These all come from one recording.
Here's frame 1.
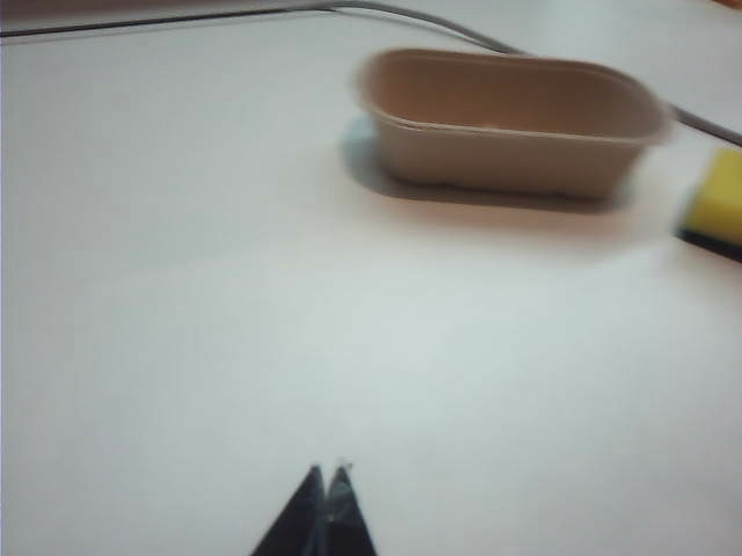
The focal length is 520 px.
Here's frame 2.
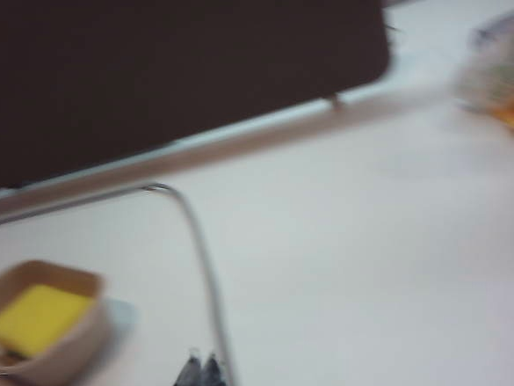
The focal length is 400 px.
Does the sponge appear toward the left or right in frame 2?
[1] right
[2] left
2

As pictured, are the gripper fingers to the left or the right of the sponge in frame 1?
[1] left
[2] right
1

